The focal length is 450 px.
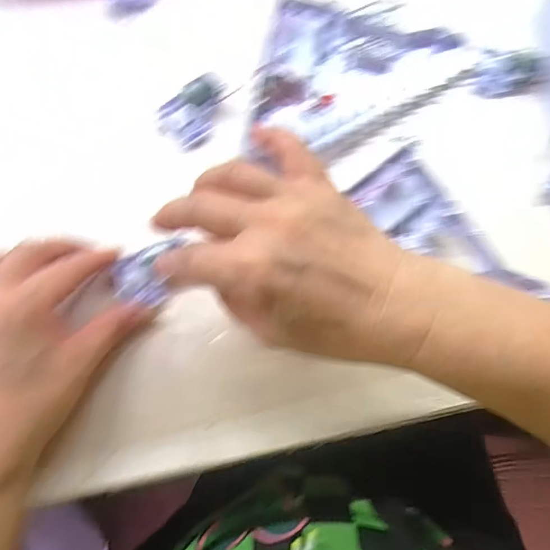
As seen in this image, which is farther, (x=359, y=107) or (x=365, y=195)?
(x=359, y=107)

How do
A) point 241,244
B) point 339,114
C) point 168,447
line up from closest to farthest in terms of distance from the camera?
1. point 241,244
2. point 168,447
3. point 339,114

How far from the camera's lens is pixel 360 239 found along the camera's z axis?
198 mm

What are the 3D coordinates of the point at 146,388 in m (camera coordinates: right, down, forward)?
(-0.078, 0.069, 0.271)

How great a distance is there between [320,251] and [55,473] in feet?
0.644

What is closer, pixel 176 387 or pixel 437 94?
pixel 176 387

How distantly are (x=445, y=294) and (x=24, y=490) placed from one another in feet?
0.775

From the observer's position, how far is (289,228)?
0.596 feet

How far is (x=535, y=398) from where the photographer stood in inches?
7.54

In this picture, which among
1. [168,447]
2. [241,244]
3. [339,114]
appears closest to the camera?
[241,244]

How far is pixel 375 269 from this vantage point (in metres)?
0.192

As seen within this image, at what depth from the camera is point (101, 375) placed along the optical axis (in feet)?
0.853

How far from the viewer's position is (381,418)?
0.273 meters

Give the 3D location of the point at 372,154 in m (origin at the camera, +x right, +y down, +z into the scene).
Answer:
(0.073, -0.091, 0.335)

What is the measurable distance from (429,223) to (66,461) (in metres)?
0.263

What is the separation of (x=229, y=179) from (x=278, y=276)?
0.053m

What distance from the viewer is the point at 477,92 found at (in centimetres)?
34.8

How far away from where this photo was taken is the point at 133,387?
10.60 inches

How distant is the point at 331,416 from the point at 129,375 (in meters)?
0.125

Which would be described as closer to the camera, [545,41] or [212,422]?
[212,422]

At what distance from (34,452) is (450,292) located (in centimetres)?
22.6

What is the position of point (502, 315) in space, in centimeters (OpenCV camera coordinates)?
(9.5, 1.7, 18.7)

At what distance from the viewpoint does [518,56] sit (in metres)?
0.335
